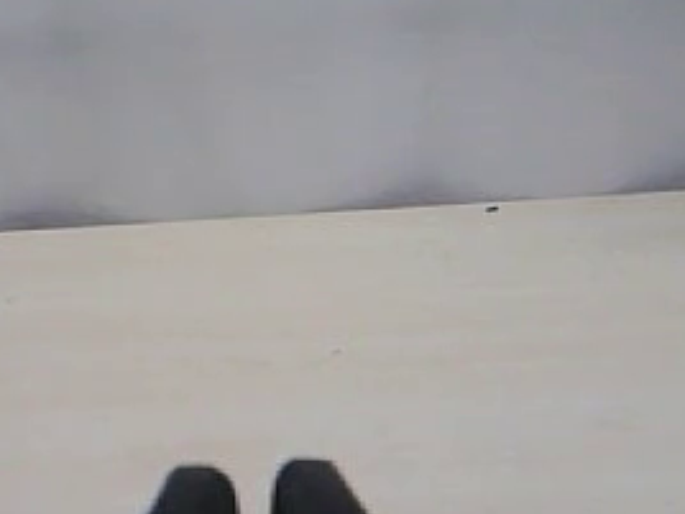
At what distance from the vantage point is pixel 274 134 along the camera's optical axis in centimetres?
72.5

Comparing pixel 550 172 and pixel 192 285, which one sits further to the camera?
pixel 550 172

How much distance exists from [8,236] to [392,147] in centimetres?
22.9

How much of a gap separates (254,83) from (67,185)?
12.7cm

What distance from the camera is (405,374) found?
0.571 meters

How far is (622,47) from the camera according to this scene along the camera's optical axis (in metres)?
0.721

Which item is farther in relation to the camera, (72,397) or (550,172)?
(550,172)

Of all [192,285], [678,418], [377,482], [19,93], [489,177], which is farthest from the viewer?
[489,177]

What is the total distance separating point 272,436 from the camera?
52.5 centimetres

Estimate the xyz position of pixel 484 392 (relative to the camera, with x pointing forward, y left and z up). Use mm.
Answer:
(556, -61, -59)

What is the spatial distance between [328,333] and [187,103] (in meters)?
0.183

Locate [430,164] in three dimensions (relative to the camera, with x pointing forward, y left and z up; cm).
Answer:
(74.3, -5.1, 5.4)

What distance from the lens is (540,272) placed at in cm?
66.2

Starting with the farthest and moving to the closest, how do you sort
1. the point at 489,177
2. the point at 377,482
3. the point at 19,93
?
the point at 489,177 → the point at 19,93 → the point at 377,482

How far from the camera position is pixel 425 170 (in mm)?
744

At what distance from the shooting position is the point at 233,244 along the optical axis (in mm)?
704

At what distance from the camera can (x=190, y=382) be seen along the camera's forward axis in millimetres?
567

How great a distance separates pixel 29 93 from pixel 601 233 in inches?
12.90

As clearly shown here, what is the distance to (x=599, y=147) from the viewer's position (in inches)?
29.45

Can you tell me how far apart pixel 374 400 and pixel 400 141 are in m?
0.225

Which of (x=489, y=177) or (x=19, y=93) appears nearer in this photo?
(x=19, y=93)

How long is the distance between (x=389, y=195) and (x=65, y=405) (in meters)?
0.270

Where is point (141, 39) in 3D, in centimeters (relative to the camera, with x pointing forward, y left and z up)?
(69.5, 11.2, 12.1)
